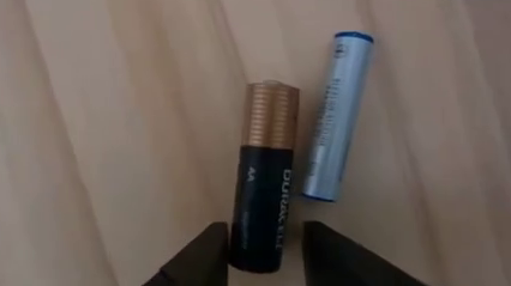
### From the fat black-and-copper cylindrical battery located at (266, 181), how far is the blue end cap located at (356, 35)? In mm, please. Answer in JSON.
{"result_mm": 38}

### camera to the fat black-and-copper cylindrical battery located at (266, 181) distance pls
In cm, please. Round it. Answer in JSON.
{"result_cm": 9}

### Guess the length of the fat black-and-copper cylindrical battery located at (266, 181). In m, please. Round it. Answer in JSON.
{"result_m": 0.04}

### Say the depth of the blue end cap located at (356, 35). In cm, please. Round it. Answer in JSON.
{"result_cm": 9}

